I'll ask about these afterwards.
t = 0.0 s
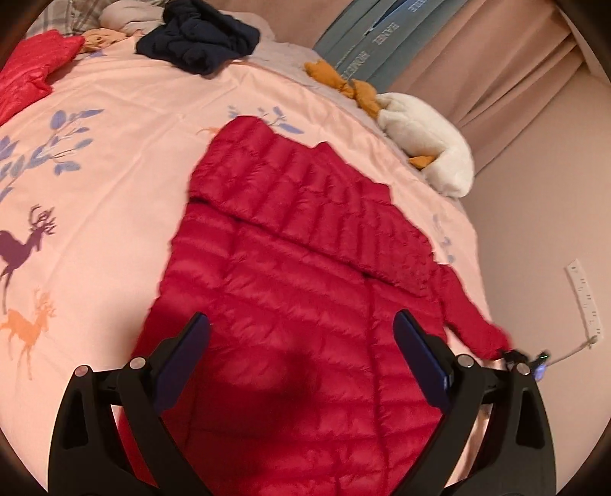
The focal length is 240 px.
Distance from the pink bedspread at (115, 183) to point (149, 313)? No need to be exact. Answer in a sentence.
The estimated distance from the pink bedspread at (115, 183) to point (149, 313) is 15 centimeters.
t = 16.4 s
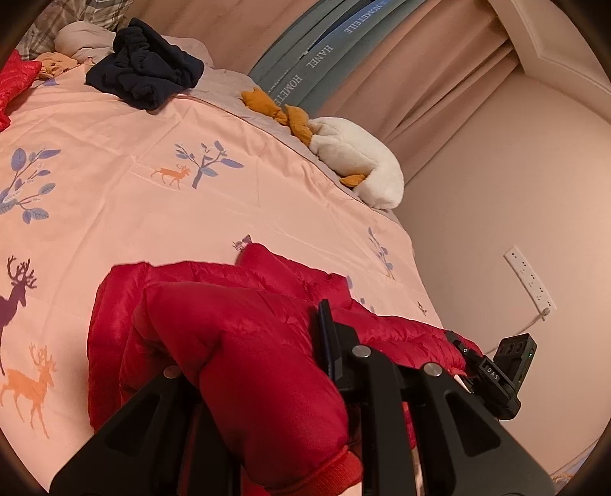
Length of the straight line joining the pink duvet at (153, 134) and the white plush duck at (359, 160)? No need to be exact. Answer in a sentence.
distance from the pink duvet at (153, 134) to the white plush duck at (359, 160) is roughly 68 centimeters
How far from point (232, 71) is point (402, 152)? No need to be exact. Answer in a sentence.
The real-world distance between point (402, 152) and point (232, 71) is approximately 120 centimeters.
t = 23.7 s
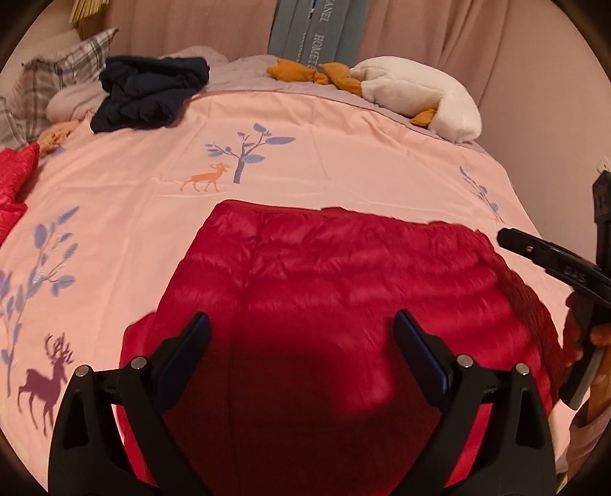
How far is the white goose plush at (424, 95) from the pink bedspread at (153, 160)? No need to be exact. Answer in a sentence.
Going straight from the white goose plush at (424, 95) to the pink bedspread at (153, 160) covers 73 centimeters.
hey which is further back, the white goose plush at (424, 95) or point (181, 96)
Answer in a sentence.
Of the white goose plush at (424, 95) and point (181, 96), the one sitting further away is the white goose plush at (424, 95).
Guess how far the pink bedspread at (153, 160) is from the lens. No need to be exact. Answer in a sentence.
In this image, the depth of the pink bedspread at (153, 160) is roughly 32 centimeters.
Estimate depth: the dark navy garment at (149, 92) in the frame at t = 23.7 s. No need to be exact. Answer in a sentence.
From the lens, the dark navy garment at (149, 92) in the frame at t = 23.7 s is about 34 centimeters away.
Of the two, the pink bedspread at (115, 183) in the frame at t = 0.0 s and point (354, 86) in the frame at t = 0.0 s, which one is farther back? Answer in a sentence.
Between the pink bedspread at (115, 183) in the frame at t = 0.0 s and point (354, 86) in the frame at t = 0.0 s, the more distant from the lens is point (354, 86) in the frame at t = 0.0 s.
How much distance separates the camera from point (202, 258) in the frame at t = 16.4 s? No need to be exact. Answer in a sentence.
The estimated depth of point (202, 258) in the frame at t = 16.4 s from the camera is 28 centimeters.
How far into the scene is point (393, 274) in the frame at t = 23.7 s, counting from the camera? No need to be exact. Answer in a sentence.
The image puts point (393, 274) in the frame at t = 23.7 s at a depth of 15 centimeters.
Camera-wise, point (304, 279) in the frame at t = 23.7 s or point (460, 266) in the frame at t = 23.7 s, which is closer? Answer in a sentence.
Point (304, 279) in the frame at t = 23.7 s and point (460, 266) in the frame at t = 23.7 s differ in depth, and the closer of them is point (304, 279) in the frame at t = 23.7 s.
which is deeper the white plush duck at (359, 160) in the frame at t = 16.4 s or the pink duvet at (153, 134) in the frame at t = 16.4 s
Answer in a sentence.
Looking at the white plush duck at (359, 160) in the frame at t = 16.4 s and the pink duvet at (153, 134) in the frame at t = 16.4 s, the one further back is the white plush duck.
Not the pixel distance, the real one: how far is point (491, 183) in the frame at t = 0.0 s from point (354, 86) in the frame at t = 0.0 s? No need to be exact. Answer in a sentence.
A straight line from point (491, 183) in the frame at t = 0.0 s to point (354, 86) in the frame at t = 0.0 s would be 111 centimeters long.
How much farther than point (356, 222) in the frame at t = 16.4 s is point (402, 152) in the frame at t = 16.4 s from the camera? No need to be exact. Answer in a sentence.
From the camera, point (402, 152) in the frame at t = 16.4 s is more distant than point (356, 222) in the frame at t = 16.4 s by 63 centimeters.
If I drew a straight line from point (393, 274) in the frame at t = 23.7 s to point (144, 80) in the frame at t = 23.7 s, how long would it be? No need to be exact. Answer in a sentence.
The Euclidean distance from point (393, 274) in the frame at t = 23.7 s to point (144, 80) in the frame at t = 23.7 s measures 61 centimeters.
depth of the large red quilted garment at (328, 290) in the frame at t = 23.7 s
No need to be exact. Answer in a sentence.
The estimated depth of the large red quilted garment at (328, 290) in the frame at t = 23.7 s from the camera is 14 centimeters.
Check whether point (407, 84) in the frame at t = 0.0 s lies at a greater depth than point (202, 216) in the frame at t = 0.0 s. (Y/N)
Y.
